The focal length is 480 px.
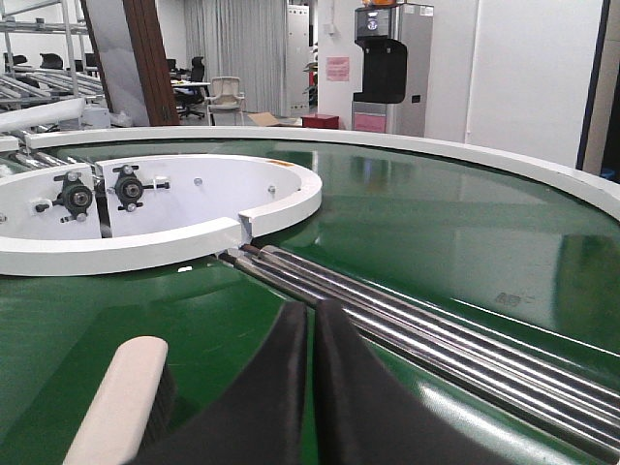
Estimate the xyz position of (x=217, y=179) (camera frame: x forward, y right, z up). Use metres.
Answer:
(1.134, -0.220, 0.087)

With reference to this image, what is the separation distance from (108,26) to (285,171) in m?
1.50

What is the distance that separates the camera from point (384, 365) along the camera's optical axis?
91 millimetres

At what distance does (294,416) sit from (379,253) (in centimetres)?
56.2

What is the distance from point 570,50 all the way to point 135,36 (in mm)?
2581

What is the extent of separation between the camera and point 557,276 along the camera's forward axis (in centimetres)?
59.3

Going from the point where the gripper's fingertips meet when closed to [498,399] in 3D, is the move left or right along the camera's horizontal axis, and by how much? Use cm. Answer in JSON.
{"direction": "right", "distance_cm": 14.8}

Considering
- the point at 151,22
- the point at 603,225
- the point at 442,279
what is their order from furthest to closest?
the point at 151,22 → the point at 603,225 → the point at 442,279

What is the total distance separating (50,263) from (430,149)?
1062 millimetres

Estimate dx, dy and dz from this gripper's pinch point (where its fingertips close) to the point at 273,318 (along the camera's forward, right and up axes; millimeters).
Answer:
(377, -38, -76)

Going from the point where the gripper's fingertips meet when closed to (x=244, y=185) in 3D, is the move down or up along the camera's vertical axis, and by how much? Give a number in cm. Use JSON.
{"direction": "up", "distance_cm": 10.2}

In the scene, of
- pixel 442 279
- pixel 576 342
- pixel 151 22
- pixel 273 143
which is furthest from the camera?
pixel 151 22

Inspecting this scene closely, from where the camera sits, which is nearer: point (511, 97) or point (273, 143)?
point (273, 143)

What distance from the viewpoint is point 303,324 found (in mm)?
124

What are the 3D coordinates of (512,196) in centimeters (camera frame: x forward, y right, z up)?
(95.2, 39.9, 4.0)

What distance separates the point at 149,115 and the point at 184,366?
180.0cm

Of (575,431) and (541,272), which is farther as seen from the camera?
(541,272)

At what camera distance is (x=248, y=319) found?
49.5cm

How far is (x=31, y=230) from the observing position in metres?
0.93

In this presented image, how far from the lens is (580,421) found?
0.36 m

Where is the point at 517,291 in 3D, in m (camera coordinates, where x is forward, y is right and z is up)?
(0.557, 0.239, -0.086)

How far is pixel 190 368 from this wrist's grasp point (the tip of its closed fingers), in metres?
0.33

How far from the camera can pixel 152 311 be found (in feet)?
1.68

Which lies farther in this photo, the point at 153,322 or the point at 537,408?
the point at 153,322

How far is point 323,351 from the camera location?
0.355 ft

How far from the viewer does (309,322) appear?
1.680ft

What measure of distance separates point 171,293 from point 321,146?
40.50 inches
